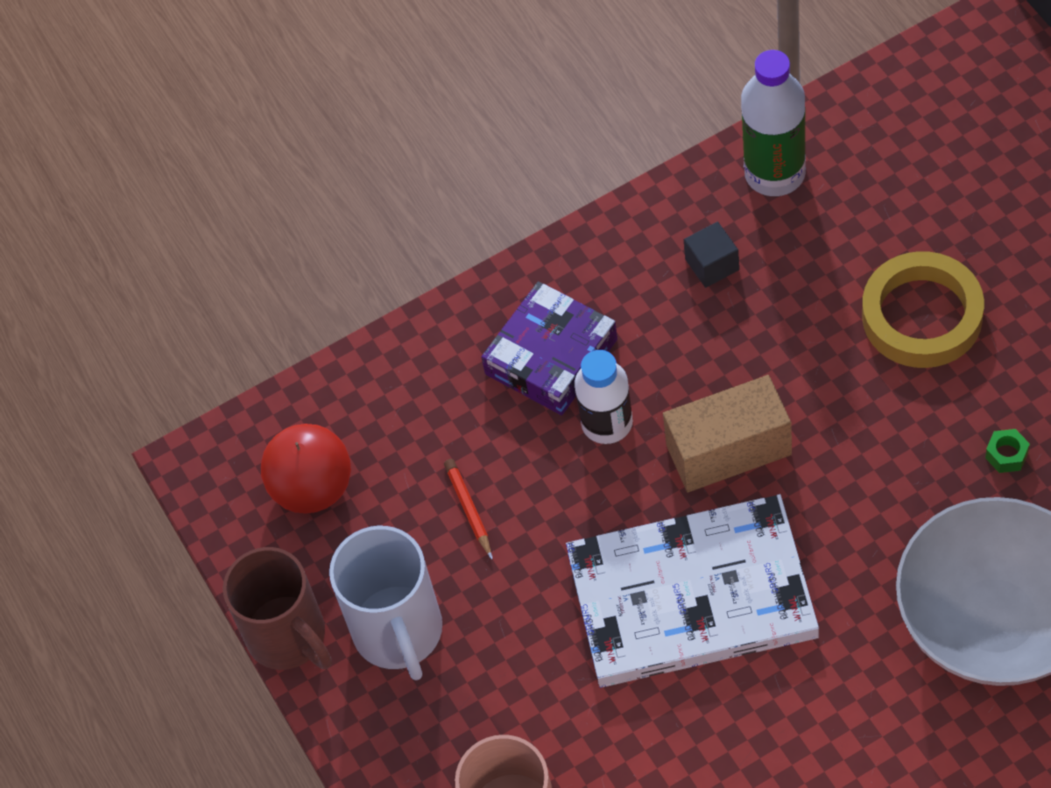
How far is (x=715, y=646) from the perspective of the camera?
84.83 inches

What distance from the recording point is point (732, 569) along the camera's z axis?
7.178 feet

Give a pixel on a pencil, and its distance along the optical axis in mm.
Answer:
(468, 504), 2256 mm

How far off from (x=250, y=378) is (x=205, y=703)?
45.9cm

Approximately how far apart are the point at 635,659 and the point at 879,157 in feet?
1.830

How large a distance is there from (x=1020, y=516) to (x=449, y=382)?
52.2 cm

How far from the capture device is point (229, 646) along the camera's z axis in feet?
10.554

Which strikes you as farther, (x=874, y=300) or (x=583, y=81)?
(x=583, y=81)

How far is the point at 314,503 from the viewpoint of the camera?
87.96 inches

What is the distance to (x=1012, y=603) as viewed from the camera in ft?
7.103

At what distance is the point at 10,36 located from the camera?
372.9cm

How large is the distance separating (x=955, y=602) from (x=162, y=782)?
50.69 inches

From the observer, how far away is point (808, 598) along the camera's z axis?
2.168 m

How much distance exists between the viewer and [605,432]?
2.264m

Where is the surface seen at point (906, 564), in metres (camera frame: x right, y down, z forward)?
(0.314, 0.141, 2.141)

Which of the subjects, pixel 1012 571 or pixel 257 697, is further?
pixel 257 697

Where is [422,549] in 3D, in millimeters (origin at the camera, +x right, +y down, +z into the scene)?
(-89, 135, 2249)

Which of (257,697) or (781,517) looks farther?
(257,697)
